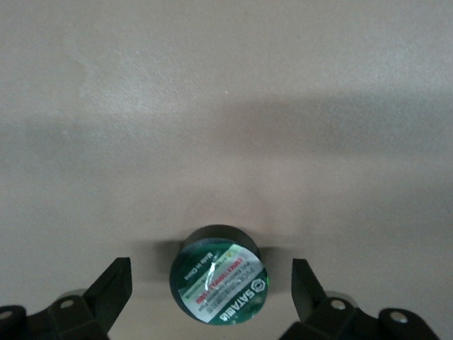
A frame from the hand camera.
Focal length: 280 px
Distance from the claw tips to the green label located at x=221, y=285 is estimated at 0.8 inches.
